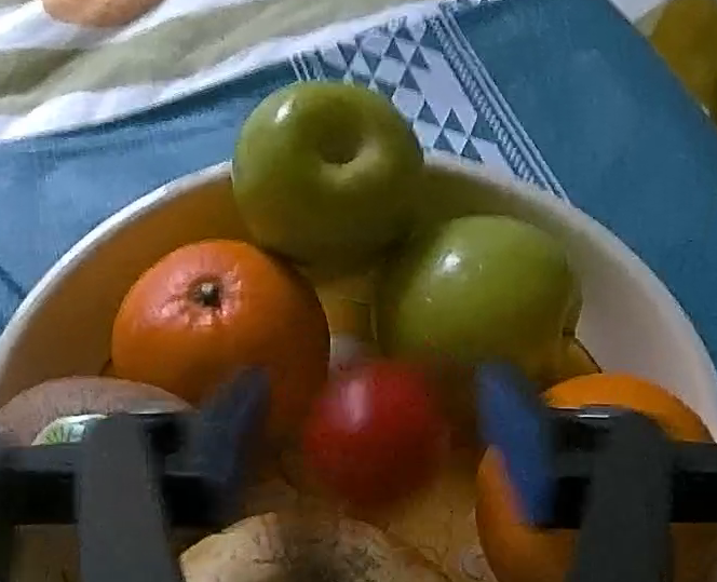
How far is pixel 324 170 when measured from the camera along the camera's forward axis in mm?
197

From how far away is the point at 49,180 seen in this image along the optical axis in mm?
287

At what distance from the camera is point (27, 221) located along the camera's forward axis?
0.276m

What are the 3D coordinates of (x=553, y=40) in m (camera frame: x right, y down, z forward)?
(0.080, -0.102, 0.314)

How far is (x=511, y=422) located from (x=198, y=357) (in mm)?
97

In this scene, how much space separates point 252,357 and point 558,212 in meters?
0.099

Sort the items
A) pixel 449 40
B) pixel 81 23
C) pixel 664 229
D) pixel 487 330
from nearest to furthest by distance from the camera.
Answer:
pixel 487 330 → pixel 664 229 → pixel 449 40 → pixel 81 23

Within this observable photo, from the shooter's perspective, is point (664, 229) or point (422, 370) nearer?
point (422, 370)

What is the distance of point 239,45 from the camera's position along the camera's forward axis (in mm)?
614

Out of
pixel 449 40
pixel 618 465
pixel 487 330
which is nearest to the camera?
pixel 618 465

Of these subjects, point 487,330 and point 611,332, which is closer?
point 487,330

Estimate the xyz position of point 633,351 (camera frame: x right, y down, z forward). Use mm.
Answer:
(77, 18, 219)

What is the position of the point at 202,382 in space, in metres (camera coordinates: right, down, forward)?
(-0.038, 0.023, 0.193)

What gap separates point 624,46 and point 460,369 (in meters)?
0.186

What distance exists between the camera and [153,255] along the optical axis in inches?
9.25

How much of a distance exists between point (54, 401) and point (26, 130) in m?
0.461

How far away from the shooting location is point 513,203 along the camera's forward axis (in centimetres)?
23.5

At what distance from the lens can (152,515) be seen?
8.2cm

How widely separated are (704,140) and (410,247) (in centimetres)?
14.3

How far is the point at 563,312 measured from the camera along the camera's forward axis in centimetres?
19.9

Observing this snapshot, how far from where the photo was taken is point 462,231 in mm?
205

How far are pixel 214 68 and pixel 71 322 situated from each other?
42.7cm
